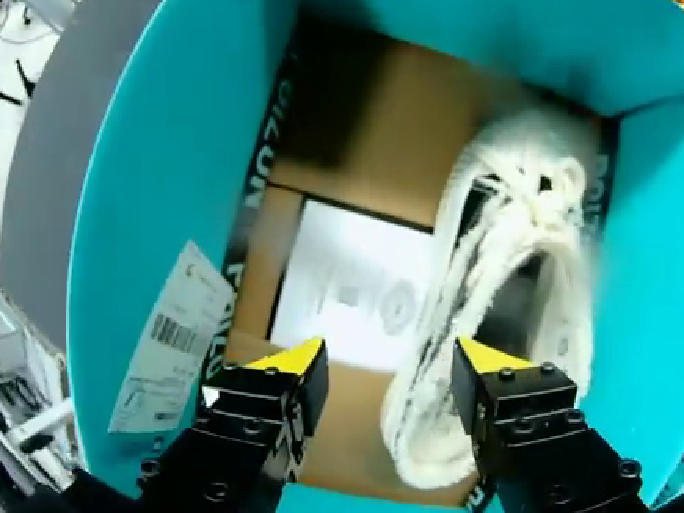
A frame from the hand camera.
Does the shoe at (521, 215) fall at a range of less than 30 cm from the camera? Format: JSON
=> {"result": true}
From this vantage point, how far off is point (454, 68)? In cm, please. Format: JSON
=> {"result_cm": 21.4}
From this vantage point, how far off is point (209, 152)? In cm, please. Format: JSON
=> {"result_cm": 15.1}
